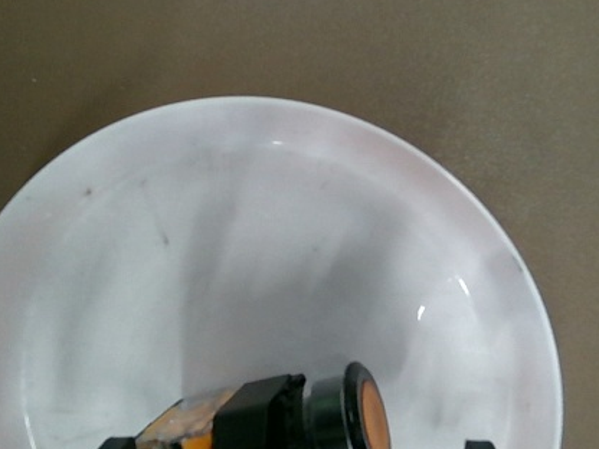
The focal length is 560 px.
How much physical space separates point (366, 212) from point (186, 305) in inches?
2.54

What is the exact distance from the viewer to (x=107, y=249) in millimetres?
181

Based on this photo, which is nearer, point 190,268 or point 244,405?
point 244,405

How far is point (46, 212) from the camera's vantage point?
0.17 meters

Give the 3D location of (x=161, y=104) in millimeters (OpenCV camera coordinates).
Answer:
(-43, -38, 181)

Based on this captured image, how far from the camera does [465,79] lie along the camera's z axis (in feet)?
0.55

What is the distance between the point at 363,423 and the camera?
147 millimetres

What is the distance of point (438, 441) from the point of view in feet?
0.56

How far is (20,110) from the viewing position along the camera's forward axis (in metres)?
0.19

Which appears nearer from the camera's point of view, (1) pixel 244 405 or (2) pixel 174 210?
(1) pixel 244 405

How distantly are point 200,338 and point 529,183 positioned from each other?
0.12 metres

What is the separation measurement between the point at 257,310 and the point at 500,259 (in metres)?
0.08

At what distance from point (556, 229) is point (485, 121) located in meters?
0.04

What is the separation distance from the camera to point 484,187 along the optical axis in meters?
0.17

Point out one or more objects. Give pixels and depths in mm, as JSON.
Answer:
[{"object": "orange switch", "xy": [275, 441], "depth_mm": 148}]

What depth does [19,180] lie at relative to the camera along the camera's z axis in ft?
0.62

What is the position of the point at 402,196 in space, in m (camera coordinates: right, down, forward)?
(0.031, -0.008, 0.164)
